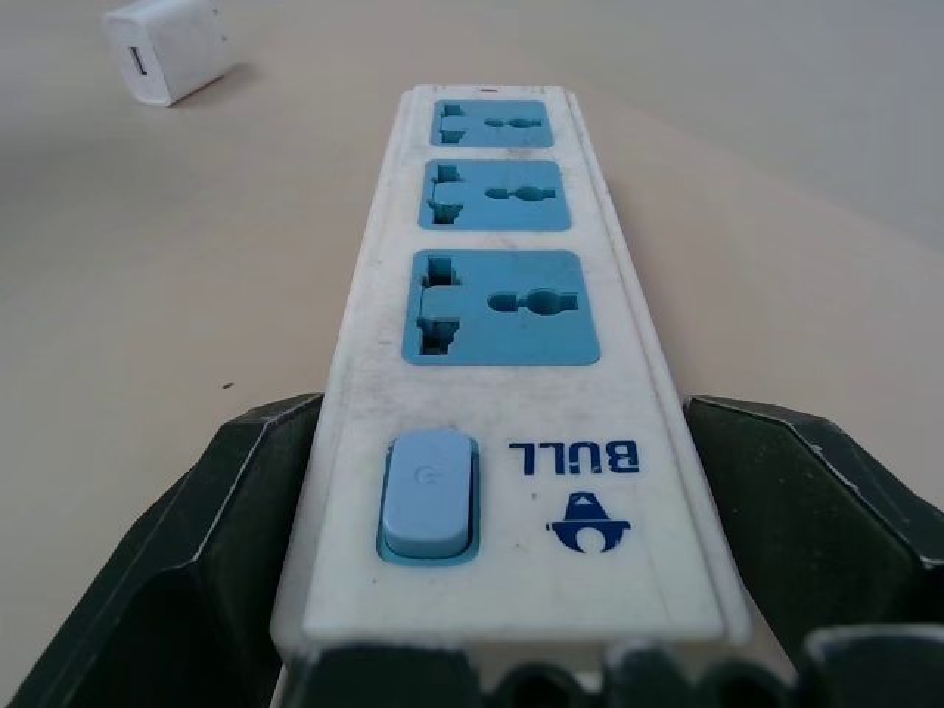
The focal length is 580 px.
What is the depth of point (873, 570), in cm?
5.9
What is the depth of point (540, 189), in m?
0.12
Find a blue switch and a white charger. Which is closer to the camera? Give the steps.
Blue switch: at (429, 491), depth ≈ 6.9 cm
White charger: at (170, 52), depth ≈ 22.0 cm
Depths: 6.9 < 22.0
Closer: blue switch
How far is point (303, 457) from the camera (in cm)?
8.1
